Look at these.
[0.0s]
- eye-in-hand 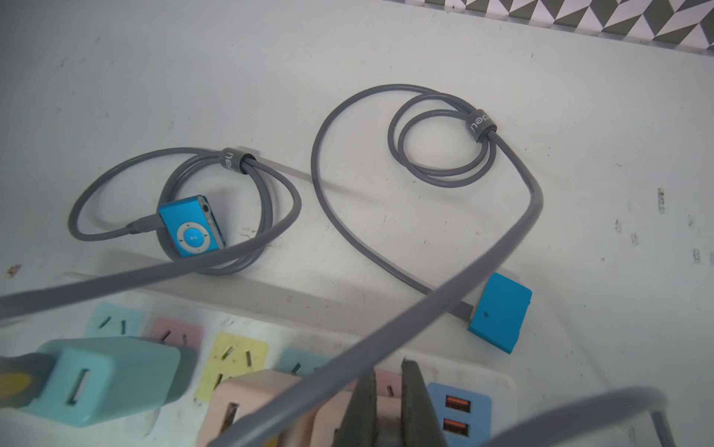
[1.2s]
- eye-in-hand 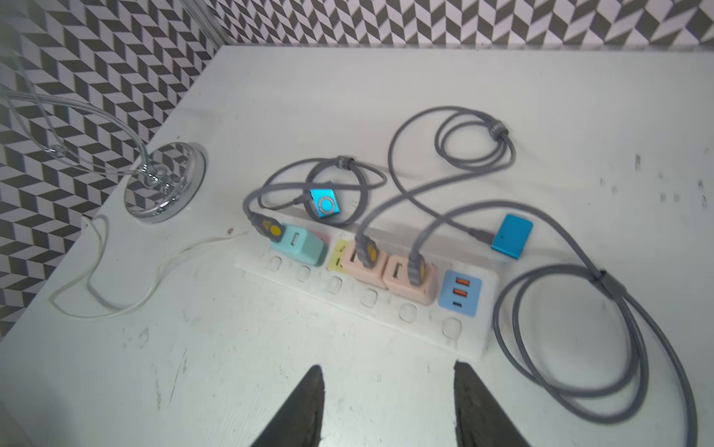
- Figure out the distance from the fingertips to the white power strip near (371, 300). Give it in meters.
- The gap is 0.164 m.
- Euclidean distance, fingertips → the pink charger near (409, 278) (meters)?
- 0.127 m in a straight line.
